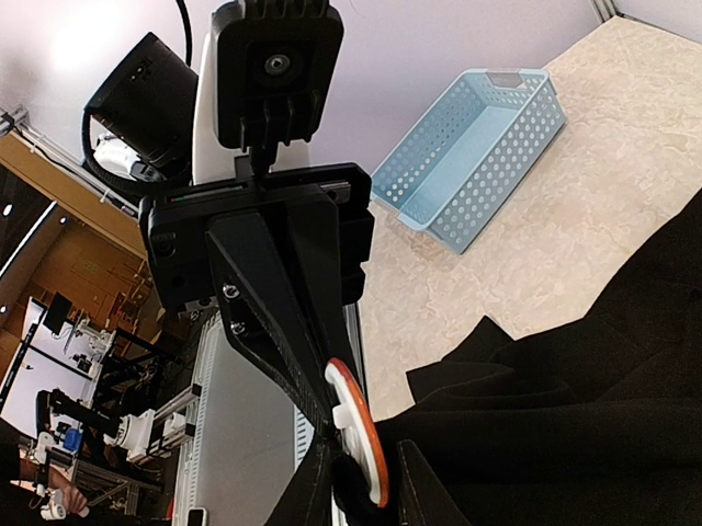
Prompt: Need the camera-distance difference: pixel x=200, y=410 minus pixel x=204, y=191.
Response: 25.9 in

Prompt: Need the camera-distance difference: pixel x=444, y=106 minus pixel x=369, y=400.
Response: 5.0 in

Prompt: Need the camera-distance difference: pixel x=463, y=166 minus pixel x=450, y=283.
Response: 4.1 in

Prompt: Determine the distance from pixel x=463, y=166 to pixel x=204, y=191.
Response: 20.7 in

